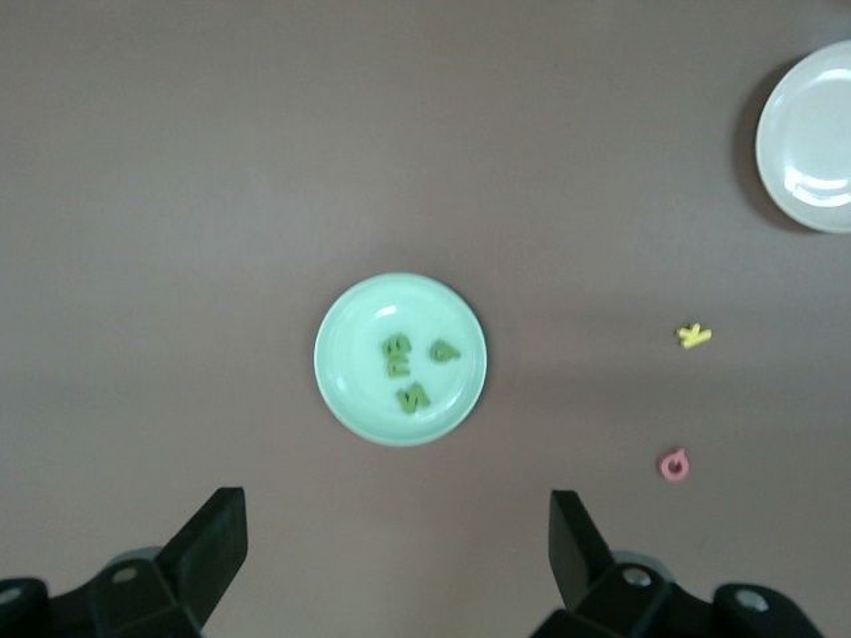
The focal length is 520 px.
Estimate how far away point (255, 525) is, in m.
0.652
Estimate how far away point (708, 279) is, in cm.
59.8
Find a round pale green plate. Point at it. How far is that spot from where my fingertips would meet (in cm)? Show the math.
Where the fingertips would meet: pixel (397, 519), depth ≈ 16.4 cm
Round pale green plate: pixel (396, 324), depth ≈ 61.3 cm
Ahead = object depth − fingertip depth = 61.3 − 16.4 = 44.9 cm
Right of the fingertips ≈ -2.9 cm
Down from the fingertips ≈ -6.2 cm
Straight-line distance = √(ahead² + right² + down²) = √(44.9² + (-2.9)² + (-6.2)²) = 45.4 cm
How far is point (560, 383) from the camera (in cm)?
61.8
